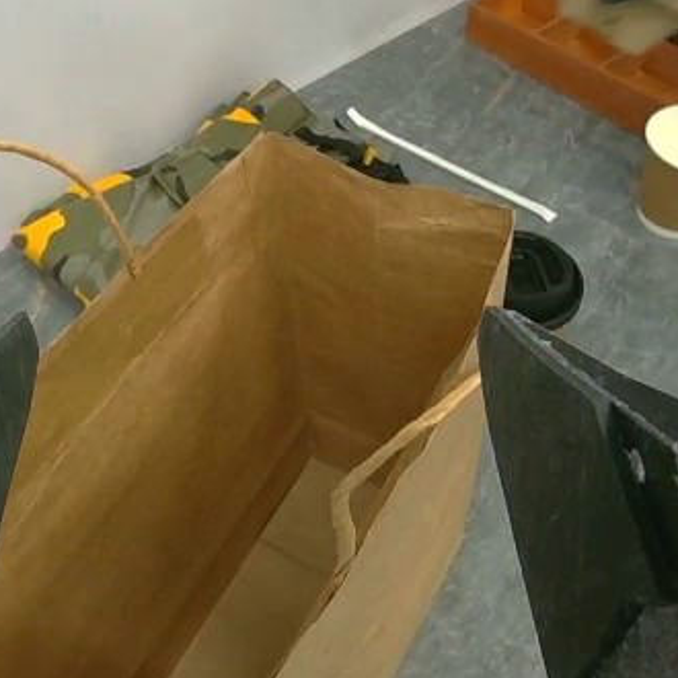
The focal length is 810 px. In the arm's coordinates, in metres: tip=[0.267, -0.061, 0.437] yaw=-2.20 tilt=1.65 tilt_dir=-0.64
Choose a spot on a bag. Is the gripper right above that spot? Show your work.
Bag: at (198, 566)
Where the gripper would land: (321, 676)
Gap right in the picture ≈ -0.076 m
Gap up in the picture ≈ 0.102 m
Picture right, in the arm's axes = (cos(yaw), sin(yaw)) = (cos(-2.20), sin(-2.20)) = (-0.589, -0.808)
Picture up, in the arm's axes = (-sin(yaw), cos(yaw)) = (0.808, -0.589)
Move = gap right × picture right + gap up × picture up = -0.076 × (-0.589, -0.808) + 0.102 × (0.808, -0.589) = (0.127, 0.001) m
Target = tip + move = (0.267, -0.061) + (0.127, 0.001) = (0.394, -0.060) m
Distance to move = √(0.127² + 0.001²) = 0.127 m
Lined up (within 0.02 m)? 0.127 ≥ 0.02, so no
